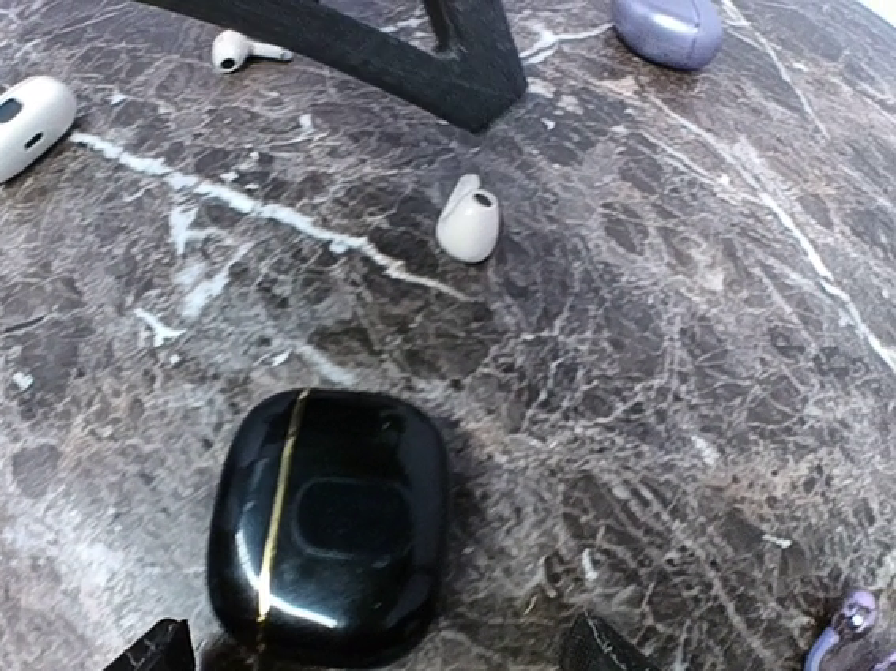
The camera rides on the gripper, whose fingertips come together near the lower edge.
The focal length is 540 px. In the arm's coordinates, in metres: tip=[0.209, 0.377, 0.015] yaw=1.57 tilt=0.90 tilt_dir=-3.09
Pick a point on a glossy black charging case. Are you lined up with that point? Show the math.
Glossy black charging case: pixel (331, 518)
Where the gripper would land if it went straight down: (378, 653)
Error right in the picture ≈ -0.006 m
Error up in the picture ≈ 0.024 m
Picture right, in the arm's axes = (cos(yaw), sin(yaw)) = (cos(1.57), sin(1.57)) = (0.001, 1.000)
Picture up, in the arm's axes = (-sin(yaw), cos(yaw)) = (-1.000, 0.001)
Move = error right · picture right + error up · picture up = -0.006 · (0.001, 1.000) + 0.024 · (-1.000, 0.001) = (-0.024, -0.006) m
Target = tip + move = (0.209, 0.377) + (-0.024, -0.006) = (0.185, 0.371) m
Length of the move = √((-0.024)² + (-0.006)²) = 0.025 m
Lined up (within 0.02 m)? 0.025 ≥ 0.02, so no
